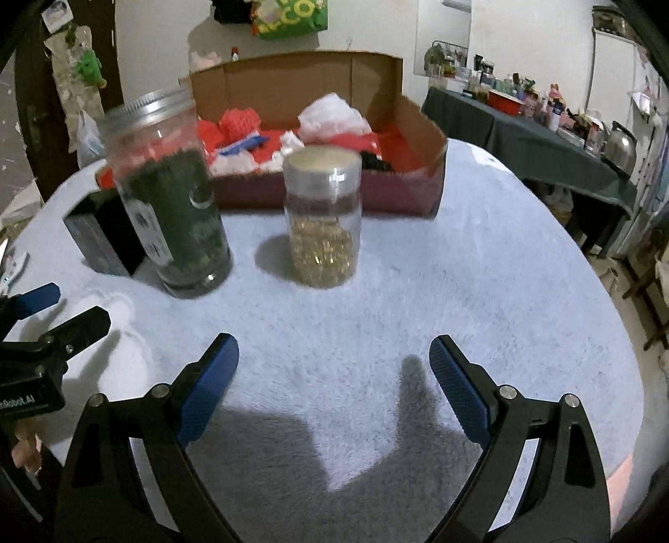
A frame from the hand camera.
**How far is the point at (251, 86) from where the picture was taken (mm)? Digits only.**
334

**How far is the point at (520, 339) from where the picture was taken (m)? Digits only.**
0.127

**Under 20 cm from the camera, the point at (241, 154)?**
No

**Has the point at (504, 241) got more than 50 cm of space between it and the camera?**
No

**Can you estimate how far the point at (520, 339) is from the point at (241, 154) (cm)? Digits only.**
32.0

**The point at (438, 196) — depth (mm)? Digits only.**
191

